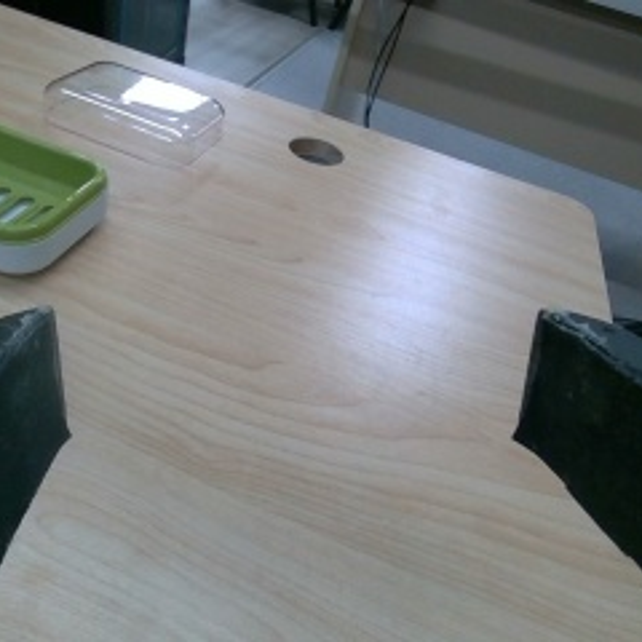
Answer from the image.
Would the NumPy slice img[:, img.shape[1] // 2:] include the lid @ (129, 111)? no
Taking min over x of the image's centre point and the lid, which would be picked, the centre or the object? the object
